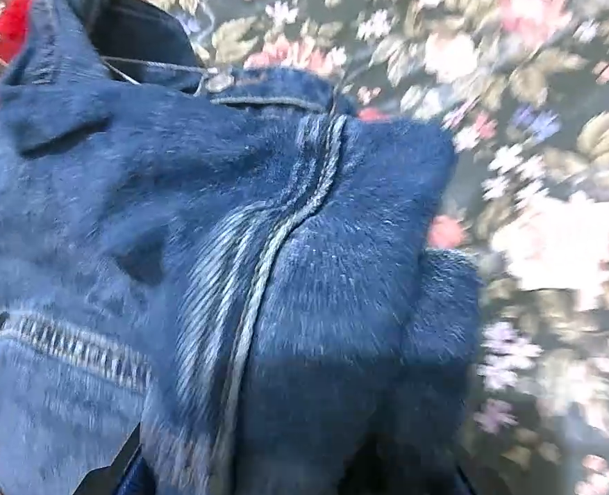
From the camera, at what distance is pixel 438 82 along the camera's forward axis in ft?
0.776

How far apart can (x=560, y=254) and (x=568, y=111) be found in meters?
0.083

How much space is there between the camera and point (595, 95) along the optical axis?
17.9 cm

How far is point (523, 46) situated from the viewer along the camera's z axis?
8.36 inches

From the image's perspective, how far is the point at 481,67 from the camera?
22.5 centimetres

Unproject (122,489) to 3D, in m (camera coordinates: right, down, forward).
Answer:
(-0.040, 0.051, 0.076)

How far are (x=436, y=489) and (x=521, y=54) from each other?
9.27 inches

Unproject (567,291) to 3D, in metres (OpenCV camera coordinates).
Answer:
(0.111, 0.015, 0.155)

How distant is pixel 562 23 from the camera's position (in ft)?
0.649

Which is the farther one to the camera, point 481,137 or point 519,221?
point 481,137

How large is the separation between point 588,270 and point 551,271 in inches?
0.70

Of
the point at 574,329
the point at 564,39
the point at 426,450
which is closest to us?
the point at 426,450

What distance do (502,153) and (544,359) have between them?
11.0 cm

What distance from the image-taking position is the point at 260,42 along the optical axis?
0.275 meters

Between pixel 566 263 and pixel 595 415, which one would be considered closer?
pixel 595 415

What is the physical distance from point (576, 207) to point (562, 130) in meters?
0.046

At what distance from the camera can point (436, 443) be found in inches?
3.50

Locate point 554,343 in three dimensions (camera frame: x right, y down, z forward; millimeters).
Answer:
(99, 34, 144)

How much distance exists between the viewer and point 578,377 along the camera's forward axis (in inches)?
5.18

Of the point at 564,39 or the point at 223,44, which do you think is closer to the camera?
the point at 564,39

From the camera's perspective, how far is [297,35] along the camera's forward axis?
0.894 feet

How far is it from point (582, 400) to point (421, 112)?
17.5 centimetres

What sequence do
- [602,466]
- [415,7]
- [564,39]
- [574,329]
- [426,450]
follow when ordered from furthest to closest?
[415,7] > [564,39] > [574,329] > [602,466] > [426,450]
